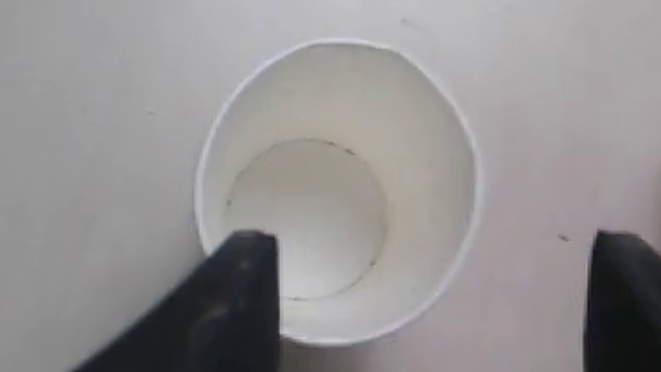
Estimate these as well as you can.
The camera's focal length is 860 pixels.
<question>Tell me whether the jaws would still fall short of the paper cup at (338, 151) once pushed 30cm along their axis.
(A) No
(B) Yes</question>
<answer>A</answer>
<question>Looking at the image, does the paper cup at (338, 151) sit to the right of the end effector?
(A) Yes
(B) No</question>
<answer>B</answer>
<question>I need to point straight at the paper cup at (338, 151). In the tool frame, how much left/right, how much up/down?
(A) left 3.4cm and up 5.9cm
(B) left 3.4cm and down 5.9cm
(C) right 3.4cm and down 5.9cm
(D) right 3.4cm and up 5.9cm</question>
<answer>B</answer>
